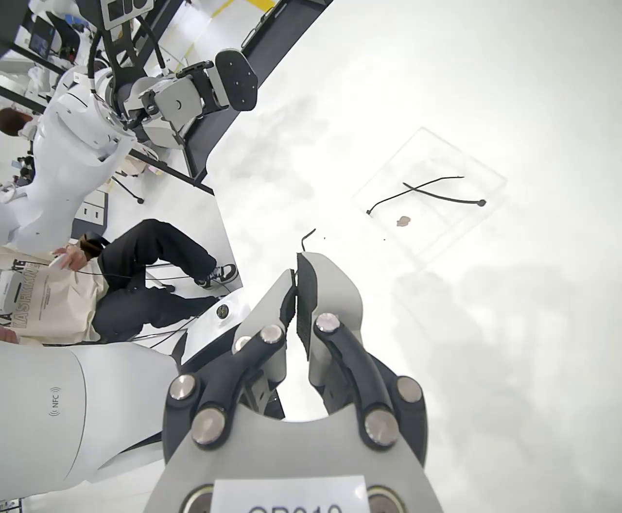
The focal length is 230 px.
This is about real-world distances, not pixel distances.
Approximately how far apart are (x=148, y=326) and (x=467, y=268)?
109.0 cm

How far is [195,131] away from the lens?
1.08m

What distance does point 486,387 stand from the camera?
18.2 cm

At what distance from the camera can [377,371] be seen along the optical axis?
0.07 metres

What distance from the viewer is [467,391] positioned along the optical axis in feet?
0.62

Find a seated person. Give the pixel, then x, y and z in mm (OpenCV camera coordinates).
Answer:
(145,291), at (-554, 138, 802)

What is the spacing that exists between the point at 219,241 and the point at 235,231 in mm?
1023

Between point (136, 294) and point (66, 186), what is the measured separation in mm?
578

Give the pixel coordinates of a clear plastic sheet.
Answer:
[481,167]

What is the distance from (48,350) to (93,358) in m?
0.07

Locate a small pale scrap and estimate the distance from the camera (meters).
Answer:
(402, 220), 0.251 meters

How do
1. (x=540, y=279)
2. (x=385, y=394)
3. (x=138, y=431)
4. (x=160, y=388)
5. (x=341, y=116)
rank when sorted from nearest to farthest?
(x=385, y=394) < (x=540, y=279) < (x=341, y=116) < (x=138, y=431) < (x=160, y=388)

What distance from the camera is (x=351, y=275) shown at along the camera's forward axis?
27.2cm

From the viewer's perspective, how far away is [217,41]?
2.19 metres

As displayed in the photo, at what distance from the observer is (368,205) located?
0.910ft

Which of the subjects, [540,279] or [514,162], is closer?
[540,279]

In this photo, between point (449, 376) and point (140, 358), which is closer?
point (449, 376)

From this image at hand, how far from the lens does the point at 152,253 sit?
90.9 centimetres

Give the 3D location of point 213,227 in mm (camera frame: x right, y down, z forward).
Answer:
(-559, -152, 1429)

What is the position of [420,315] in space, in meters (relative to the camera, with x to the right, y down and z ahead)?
(0.113, 0.061, 0.223)
